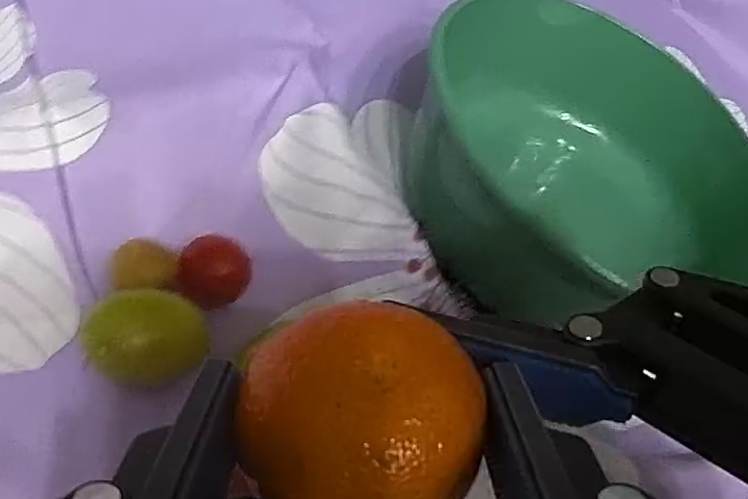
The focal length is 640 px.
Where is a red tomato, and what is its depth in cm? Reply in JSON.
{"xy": [216, 267], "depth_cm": 24.0}
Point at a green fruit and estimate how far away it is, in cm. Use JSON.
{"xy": [141, 338], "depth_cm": 20.5}
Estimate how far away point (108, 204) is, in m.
0.252
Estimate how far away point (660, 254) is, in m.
0.347
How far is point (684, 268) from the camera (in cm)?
33.5
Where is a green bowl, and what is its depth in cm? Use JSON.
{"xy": [575, 160], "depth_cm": 37.3}
